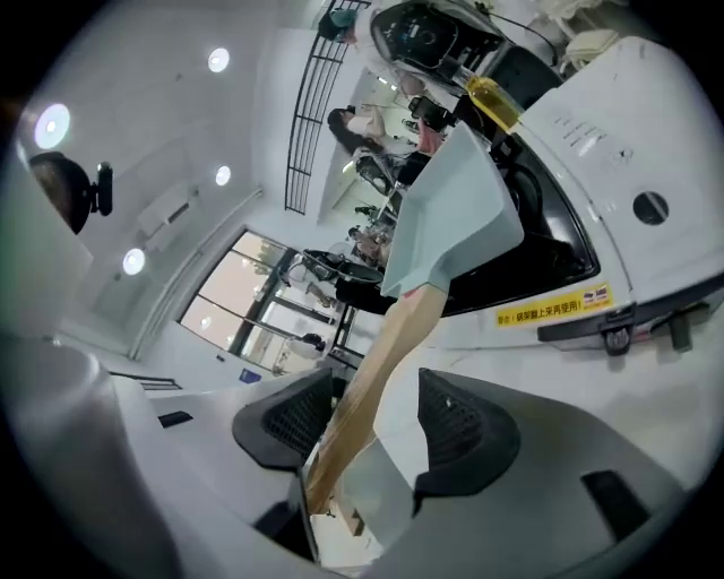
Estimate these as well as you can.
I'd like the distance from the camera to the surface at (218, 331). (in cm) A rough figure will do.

roughly 311 centimetres

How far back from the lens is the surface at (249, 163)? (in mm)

roughly 3563 millimetres

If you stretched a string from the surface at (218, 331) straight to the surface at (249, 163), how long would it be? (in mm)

roughly 4501 millimetres

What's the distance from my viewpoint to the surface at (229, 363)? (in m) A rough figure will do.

roughly 2.85 metres

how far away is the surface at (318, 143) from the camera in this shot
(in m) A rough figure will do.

roughly 3.24 metres

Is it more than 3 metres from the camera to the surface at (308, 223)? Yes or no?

yes

